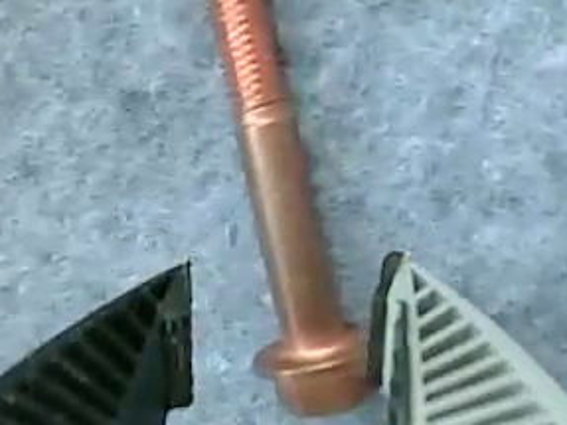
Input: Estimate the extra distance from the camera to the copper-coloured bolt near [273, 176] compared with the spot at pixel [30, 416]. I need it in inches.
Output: It's 1.5 inches deeper.
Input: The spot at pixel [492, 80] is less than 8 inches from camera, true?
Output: Yes
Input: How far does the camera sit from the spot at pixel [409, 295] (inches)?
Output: It's about 4.7 inches away.
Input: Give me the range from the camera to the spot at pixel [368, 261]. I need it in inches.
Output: Somewhere near 5.8 inches.
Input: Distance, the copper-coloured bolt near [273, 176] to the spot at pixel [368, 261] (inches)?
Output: Around 0.9 inches, point to point.
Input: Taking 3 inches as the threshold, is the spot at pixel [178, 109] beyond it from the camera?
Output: Yes
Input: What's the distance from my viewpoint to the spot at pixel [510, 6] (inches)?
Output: It's 5.4 inches away.
